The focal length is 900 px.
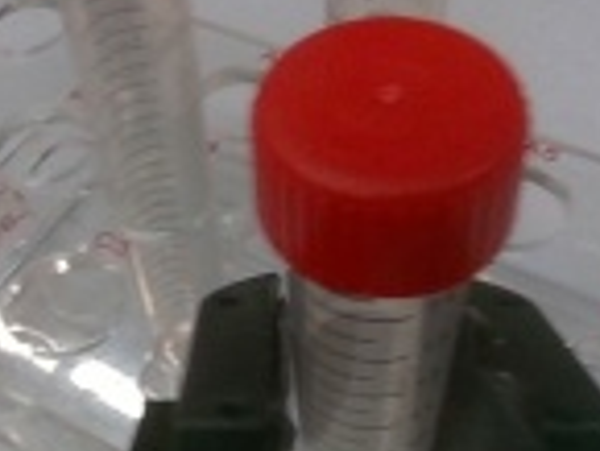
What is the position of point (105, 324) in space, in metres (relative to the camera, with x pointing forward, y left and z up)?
(0.126, 0.028, -0.014)

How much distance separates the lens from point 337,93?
0.059 metres

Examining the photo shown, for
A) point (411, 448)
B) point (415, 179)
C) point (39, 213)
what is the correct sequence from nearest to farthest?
point (415, 179) → point (411, 448) → point (39, 213)

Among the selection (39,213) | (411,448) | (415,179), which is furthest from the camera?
(39,213)

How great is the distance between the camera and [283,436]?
77mm

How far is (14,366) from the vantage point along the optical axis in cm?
12.2

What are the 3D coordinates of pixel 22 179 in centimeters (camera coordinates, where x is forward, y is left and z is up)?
(14.4, 4.4, 0.7)

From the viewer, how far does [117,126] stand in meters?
0.124

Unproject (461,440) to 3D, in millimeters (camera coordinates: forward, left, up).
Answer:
(86, -16, -21)

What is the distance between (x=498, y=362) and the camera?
0.082 metres

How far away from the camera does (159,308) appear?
5.03 inches

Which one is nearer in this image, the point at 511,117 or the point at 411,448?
the point at 511,117

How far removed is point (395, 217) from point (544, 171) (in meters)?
0.090

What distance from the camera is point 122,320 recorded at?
0.415 feet

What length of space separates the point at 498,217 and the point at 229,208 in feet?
0.272

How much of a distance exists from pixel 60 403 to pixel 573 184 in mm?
81

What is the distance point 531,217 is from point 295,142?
0.275ft

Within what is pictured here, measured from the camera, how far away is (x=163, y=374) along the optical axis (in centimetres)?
11.5

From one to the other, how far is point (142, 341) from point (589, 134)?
6.46 inches

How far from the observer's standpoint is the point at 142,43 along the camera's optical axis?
0.369 feet

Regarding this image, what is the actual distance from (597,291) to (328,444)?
2.14 inches

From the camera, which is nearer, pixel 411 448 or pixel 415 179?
pixel 415 179
